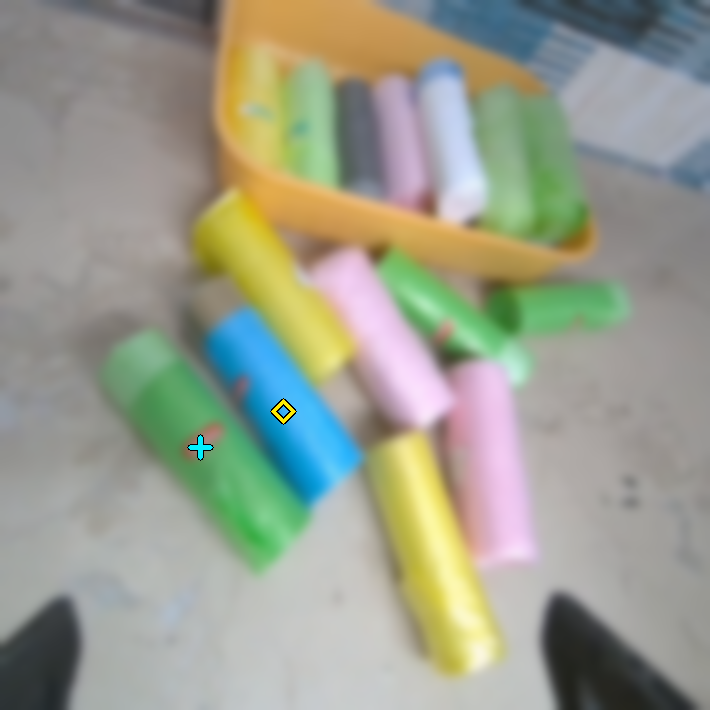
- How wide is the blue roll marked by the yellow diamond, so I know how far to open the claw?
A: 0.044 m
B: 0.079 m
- A: 0.044 m
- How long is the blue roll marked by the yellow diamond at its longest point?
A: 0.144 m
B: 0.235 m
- A: 0.144 m
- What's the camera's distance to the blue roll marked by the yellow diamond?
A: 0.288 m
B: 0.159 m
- A: 0.288 m
